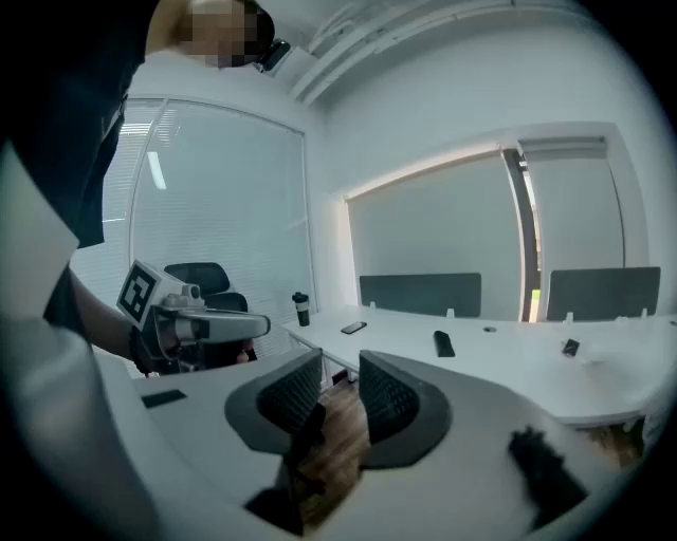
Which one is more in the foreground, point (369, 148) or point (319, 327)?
Point (319, 327)
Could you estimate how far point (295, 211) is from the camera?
1201 millimetres
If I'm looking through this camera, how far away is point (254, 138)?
968 millimetres
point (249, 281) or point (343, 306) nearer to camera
Point (249, 281)
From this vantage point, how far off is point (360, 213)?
1350 millimetres
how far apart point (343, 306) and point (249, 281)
767 millimetres
